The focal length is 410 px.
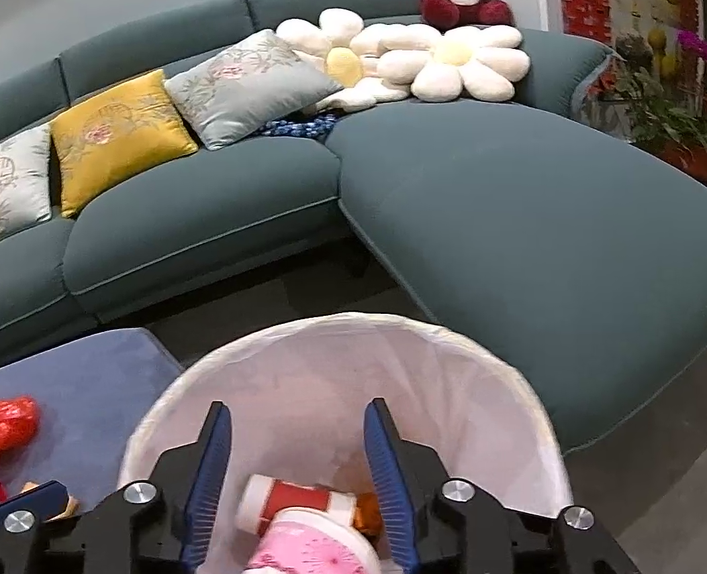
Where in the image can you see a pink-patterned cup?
(314,563)

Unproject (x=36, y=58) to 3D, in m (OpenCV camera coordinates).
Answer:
(-1.146, -0.904, 1.047)

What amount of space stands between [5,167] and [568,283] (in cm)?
145.6

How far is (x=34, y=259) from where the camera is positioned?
0.81 metres

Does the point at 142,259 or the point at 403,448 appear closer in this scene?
the point at 403,448

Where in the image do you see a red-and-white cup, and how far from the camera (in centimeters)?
[295, 501], 28.8 centimeters

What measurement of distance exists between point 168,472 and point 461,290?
510 millimetres

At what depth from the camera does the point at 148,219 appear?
846 mm

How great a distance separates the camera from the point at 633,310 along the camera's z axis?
44.4cm

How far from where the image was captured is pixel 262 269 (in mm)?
1261

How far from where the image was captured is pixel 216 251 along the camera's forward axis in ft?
2.96

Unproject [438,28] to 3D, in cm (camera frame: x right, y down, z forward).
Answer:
(36.7, -102.4, 140.0)

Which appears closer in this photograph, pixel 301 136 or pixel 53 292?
pixel 53 292

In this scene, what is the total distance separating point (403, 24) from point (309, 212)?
1.02 m

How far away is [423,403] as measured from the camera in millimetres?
304

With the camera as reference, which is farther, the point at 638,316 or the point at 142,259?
the point at 142,259

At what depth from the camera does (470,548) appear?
62 millimetres

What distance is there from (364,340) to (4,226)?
119.9 cm

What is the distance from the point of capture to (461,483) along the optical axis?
3.16 inches

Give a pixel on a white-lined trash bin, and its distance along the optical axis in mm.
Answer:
(510, 371), 239 mm
